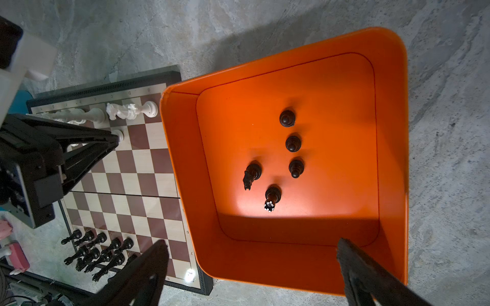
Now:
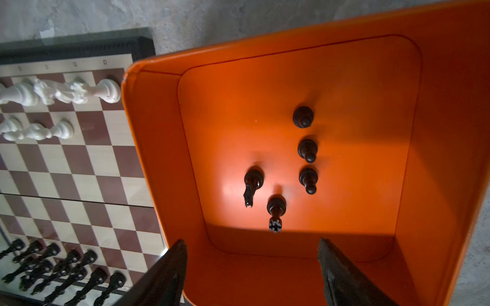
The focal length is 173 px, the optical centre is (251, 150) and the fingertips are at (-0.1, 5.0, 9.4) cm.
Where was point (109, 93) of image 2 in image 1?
[150, 110]
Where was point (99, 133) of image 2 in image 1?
[141, 140]
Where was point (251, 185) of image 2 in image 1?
[248, 172]
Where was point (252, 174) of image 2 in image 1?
[251, 167]
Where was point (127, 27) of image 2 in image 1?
[163, 65]
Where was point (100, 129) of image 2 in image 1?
[143, 137]
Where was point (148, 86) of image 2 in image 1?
[176, 102]
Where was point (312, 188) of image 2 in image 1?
[296, 173]
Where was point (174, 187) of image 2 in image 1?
[193, 175]
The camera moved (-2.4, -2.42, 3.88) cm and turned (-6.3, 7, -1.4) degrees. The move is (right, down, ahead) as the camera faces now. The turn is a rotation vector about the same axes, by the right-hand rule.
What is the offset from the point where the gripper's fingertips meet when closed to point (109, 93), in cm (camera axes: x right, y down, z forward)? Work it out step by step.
Same point in image 1: (150, 110)
Lens distortion: small
Without the rotation = (150, 110) rotated by (6.3, -7, 1.4) degrees = (116, 82)
Disparity in y = 82 - 93 = -11 px
Pixels from centre = 82 - 150 = -68 px
Depth = (focal length * move down - pixels from centre * move ahead) / disparity = (173 * (-2.42) - (-68) * 3.88) / (-11) = (-418.66 - (-263.84)) / (-11) = -154.82 / (-11) = 14.1 cm
Right of the camera: about -11.7 cm
Down from the camera: about -4.4 cm
From the fingertips = (right, down, depth) - fingertips = (-11.7, -4.4, 14.1) - (-0.1, 5.0, 9.4) = (-11.6, -9.4, 4.7) cm
Would the fingertips close on that exact spot? no
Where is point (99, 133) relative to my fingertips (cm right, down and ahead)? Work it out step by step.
Same point in image 1: (141, 140)
Lens distortion: small
Without the rotation = (141, 140) rotated by (6.3, -7, 1.4) degrees = (107, 116)
Disparity in y = 116 - 133 = -17 px
Pixels from centre = 116 - 150 = -34 px
Depth = (focal length * move down - pixels from centre * move ahead) / disparity = (173 * (-2.42) - (-34) * 3.88) / (-17) = (-418.66 - (-131.92)) / (-17) = -286.74 / (-17) = 16.9 cm
Right of the camera: about -15.0 cm
Down from the camera: about -1.6 cm
From the fingertips = (right, down, depth) - fingertips = (-15.0, -1.6, 16.9) - (-0.1, 5.0, 9.4) = (-14.9, -6.6, 7.5) cm
Would the fingertips close on that exact spot? no
